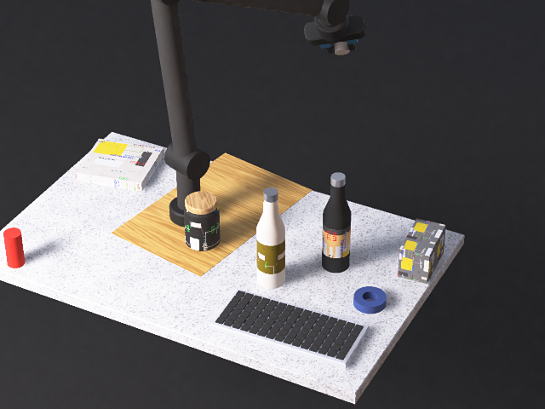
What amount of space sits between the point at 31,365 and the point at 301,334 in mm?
1151

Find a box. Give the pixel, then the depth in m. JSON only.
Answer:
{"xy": [119, 164], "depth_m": 3.389}

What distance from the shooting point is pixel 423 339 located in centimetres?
388.9

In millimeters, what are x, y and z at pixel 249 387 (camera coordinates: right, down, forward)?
(-59, 475, 3736)

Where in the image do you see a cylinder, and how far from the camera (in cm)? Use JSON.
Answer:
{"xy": [14, 247], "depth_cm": 307.4}

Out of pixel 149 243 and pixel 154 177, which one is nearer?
pixel 149 243

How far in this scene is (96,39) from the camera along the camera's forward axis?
524.8 centimetres

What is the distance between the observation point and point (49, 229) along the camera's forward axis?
3221mm

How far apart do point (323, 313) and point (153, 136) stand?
1.879 m

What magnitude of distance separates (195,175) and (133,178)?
0.811 ft

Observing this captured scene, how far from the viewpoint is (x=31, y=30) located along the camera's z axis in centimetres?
530.6

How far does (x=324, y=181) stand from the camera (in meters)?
4.501

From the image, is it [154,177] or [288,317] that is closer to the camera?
[288,317]

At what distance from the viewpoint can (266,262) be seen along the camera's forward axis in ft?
9.863

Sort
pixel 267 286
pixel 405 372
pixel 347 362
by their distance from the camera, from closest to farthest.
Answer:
pixel 347 362
pixel 267 286
pixel 405 372

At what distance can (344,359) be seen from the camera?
284.5cm

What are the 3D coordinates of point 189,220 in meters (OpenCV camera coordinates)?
(-0.179, 0.034, 3.108)

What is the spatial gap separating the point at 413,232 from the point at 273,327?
1.283 ft

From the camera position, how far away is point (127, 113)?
4831 mm
